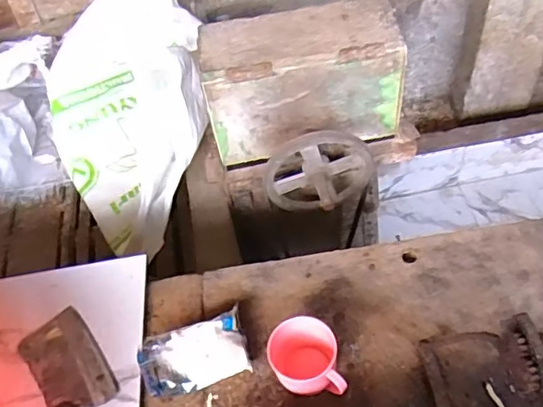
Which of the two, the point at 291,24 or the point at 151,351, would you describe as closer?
the point at 151,351

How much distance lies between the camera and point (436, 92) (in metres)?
2.119

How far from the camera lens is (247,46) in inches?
38.32

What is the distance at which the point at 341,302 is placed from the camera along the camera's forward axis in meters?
0.723

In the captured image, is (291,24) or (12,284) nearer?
(12,284)

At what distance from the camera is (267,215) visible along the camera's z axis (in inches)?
45.60

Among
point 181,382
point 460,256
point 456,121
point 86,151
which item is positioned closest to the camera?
point 181,382

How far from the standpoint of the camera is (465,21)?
1901 millimetres

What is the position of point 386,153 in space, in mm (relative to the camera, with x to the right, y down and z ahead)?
(228, -100, 1124)

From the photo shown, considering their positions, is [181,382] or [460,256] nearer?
[181,382]

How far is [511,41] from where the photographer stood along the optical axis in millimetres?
1798

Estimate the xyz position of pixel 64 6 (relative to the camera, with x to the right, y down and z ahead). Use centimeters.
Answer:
(-59.6, -56.7, 165.8)

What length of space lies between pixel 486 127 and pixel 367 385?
1308 mm

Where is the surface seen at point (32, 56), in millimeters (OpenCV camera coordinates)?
(-620, -382, 1495)

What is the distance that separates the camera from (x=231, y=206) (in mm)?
1148

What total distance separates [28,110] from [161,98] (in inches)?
23.31

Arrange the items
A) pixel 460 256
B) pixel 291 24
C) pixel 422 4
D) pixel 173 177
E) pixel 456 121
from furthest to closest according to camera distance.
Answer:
1. pixel 456 121
2. pixel 422 4
3. pixel 173 177
4. pixel 291 24
5. pixel 460 256

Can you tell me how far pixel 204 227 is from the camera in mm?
1111

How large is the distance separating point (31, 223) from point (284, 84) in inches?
30.47

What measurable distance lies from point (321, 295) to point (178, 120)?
0.564 meters

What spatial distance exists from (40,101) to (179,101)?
0.658 m

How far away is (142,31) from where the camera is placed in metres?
1.505

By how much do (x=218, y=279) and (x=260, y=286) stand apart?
0.061 m
